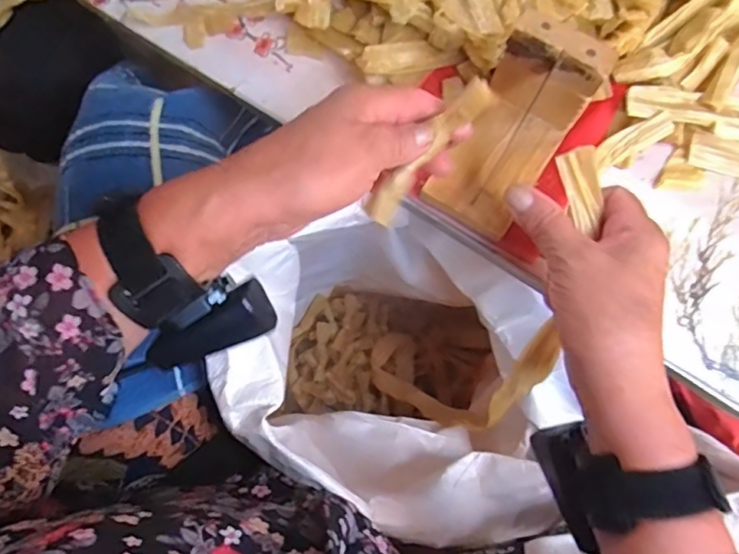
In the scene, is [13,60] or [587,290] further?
[13,60]

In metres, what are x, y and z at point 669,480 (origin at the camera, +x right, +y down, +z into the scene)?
(0.136, 0.093, 0.247)

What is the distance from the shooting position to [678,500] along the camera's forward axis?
0.246 meters

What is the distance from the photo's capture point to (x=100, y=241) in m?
0.254

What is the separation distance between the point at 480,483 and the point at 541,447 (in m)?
0.173

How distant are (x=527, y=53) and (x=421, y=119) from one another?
0.080 meters

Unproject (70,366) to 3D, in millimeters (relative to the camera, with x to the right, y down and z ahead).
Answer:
(-144, 43, 262)

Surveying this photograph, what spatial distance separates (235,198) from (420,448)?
39.3 centimetres

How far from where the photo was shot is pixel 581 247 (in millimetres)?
277

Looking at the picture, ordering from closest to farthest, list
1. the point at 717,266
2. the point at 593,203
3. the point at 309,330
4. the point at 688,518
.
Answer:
the point at 688,518 < the point at 593,203 < the point at 717,266 < the point at 309,330

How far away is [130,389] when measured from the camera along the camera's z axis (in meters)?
0.388

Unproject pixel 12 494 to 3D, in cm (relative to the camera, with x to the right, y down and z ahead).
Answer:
(-16.8, 10.3, 25.6)

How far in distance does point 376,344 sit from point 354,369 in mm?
47

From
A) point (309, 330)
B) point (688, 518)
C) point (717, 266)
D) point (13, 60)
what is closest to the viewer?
point (688, 518)

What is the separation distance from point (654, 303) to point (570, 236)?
0.171 ft

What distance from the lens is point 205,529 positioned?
25.4cm

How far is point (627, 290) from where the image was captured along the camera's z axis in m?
0.264

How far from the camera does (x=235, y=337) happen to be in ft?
1.006

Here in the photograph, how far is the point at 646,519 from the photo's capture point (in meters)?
0.248

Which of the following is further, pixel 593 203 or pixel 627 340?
pixel 593 203

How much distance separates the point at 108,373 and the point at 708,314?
36.5 cm

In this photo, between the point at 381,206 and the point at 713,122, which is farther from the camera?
the point at 713,122

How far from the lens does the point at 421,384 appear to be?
76.3cm
